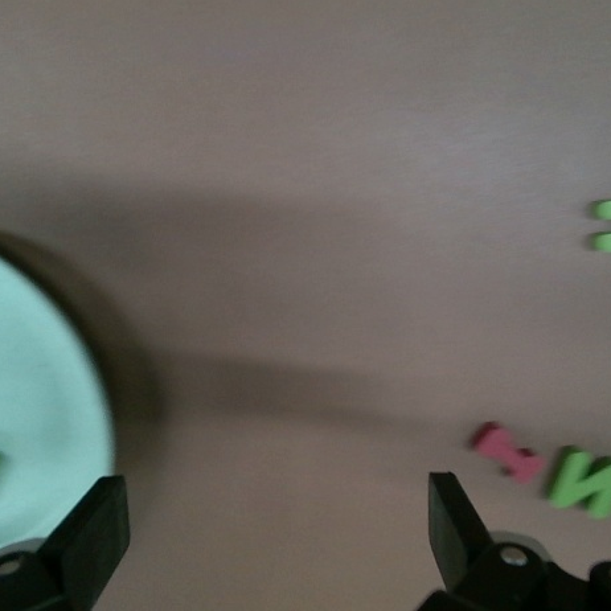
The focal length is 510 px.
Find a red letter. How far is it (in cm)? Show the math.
Position in the image: (509, 452)
Edges: (477, 430), (537, 473)
Size in the image = √((537 − 477)² + (473 − 430)²) = 74 px
Real size ≈ 3.5 cm
Depth = focal length × real size / size in the image = 510 × 3.5 / 74 = 24.1 cm
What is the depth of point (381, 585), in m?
0.274
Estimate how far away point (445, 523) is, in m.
0.127
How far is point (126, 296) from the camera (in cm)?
24.3
